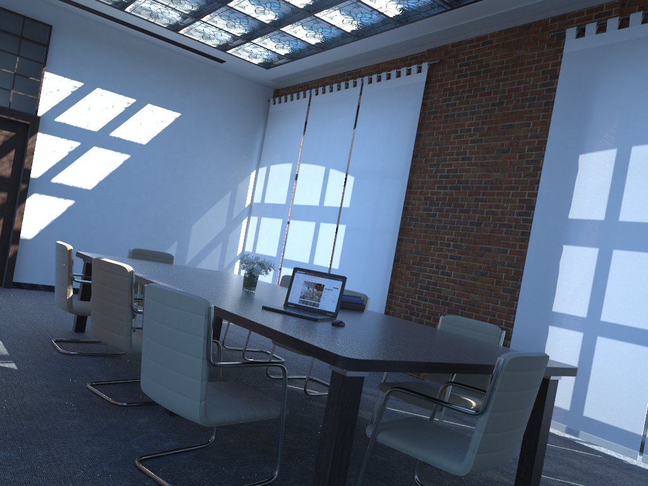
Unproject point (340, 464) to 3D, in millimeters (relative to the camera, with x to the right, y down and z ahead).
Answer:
(68, 835, 2347)

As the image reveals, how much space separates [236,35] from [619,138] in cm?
519

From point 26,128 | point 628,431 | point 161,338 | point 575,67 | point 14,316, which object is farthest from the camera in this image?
point 26,128

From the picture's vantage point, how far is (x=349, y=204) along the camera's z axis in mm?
7766

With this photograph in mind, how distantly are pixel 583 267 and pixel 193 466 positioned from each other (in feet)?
12.5

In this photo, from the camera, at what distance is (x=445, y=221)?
6.45 metres

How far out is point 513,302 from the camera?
5614 millimetres

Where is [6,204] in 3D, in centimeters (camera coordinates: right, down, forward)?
(-442, -85, 781)

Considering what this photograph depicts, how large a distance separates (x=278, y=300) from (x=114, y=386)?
134 cm

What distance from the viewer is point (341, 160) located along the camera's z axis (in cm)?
805

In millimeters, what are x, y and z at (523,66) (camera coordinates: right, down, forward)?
(2092, -2088, 5894)

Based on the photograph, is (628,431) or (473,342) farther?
(628,431)

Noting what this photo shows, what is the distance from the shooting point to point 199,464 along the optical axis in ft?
9.65

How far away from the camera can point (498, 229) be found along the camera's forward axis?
19.2 feet

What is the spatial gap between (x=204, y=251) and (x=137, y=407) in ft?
19.9

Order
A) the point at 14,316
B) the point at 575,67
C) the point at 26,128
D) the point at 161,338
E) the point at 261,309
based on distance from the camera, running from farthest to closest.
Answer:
the point at 26,128
the point at 14,316
the point at 575,67
the point at 261,309
the point at 161,338

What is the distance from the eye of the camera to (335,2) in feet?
20.5

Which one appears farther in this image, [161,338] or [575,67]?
[575,67]

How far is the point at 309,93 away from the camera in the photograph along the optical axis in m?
8.96

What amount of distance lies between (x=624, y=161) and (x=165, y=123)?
6703mm

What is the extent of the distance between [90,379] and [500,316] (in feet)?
12.7

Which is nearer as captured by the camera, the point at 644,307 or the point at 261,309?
the point at 261,309

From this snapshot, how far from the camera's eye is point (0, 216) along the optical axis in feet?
25.5
